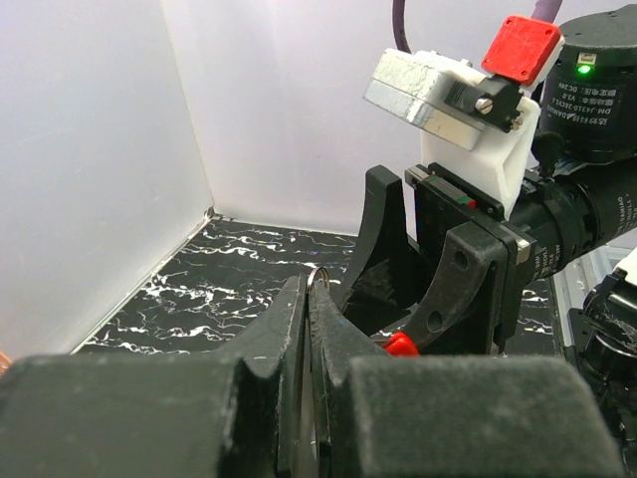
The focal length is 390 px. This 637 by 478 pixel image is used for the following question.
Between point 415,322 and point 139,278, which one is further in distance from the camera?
point 139,278

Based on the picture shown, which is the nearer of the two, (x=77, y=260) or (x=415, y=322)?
(x=415, y=322)

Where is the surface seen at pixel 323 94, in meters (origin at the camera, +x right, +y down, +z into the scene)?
(0.023, -0.270, 0.712)

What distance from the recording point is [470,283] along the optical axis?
156mm

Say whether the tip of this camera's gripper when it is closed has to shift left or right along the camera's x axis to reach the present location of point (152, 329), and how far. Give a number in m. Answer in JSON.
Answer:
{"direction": "left", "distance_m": 0.265}

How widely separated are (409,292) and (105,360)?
224 millimetres

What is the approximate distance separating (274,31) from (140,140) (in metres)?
0.325

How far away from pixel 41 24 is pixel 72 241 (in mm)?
326

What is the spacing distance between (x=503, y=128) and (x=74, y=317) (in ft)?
2.373

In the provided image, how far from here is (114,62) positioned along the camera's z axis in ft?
2.212

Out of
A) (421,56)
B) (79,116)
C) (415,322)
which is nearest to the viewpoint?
(421,56)

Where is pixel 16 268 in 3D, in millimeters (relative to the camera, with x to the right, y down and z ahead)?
(-435, 39, 568)

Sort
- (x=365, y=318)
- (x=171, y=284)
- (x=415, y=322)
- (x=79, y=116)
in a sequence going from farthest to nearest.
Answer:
(x=171, y=284)
(x=79, y=116)
(x=365, y=318)
(x=415, y=322)

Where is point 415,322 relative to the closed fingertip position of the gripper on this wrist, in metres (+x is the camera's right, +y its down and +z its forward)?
(0.051, 0.019, 0.036)

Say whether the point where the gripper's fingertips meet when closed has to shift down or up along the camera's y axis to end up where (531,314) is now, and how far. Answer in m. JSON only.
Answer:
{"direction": "down", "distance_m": 0.092}

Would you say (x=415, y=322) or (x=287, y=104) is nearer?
(x=415, y=322)

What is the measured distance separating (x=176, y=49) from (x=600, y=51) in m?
0.792

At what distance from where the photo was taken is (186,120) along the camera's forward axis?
0.855 m

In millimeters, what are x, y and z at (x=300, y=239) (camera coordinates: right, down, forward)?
(-23, -5, 823)

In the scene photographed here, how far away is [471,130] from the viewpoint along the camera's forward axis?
151 mm

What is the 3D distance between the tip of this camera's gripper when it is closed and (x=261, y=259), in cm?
63.9

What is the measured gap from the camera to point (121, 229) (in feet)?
2.419

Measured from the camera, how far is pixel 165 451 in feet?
0.094

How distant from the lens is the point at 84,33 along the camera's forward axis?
0.617 meters

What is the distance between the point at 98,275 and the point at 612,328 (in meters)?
0.769

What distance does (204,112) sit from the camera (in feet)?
2.748

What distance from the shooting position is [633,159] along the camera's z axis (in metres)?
0.203
